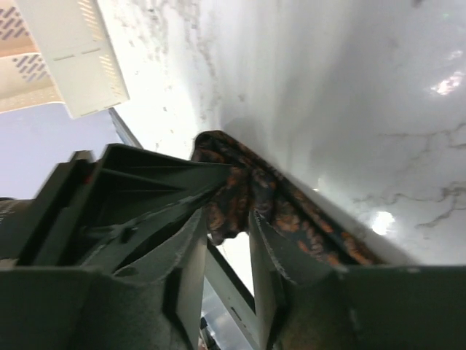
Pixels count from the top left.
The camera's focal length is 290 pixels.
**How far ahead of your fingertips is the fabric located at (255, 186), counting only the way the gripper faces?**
0.9 inches

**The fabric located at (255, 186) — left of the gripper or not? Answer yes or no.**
no

